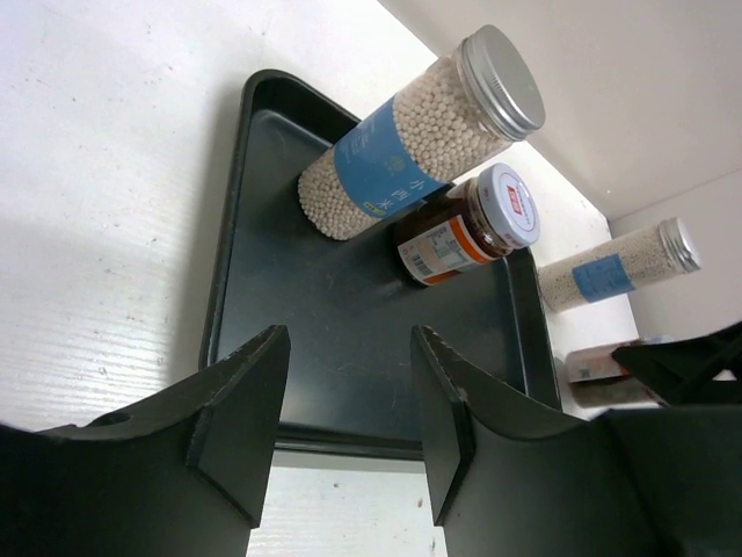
How wide is the bottle at 406,151, for grasping purposes (m)? Answer: 0.055
The bottle at 406,151, length end to end (m)? Answer: 0.154
Calculate the distance from the bottle at 406,151 to the jar at 464,238. I need it in m. Answer: 0.094
Let me know the depth of the bottle at 406,151. I need it in m. Answer: 0.244
